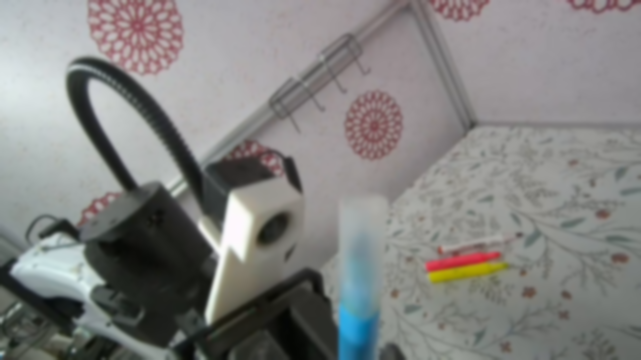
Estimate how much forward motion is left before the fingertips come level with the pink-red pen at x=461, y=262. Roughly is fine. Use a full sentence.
Measured along the approach axis, the fingertips are short of the pink-red pen at x=461, y=262 by 307 millimetres.
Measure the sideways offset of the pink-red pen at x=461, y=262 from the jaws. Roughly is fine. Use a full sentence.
Measured left/right from the fingertips, the pink-red pen at x=461, y=262 sits 226 millimetres to the right.
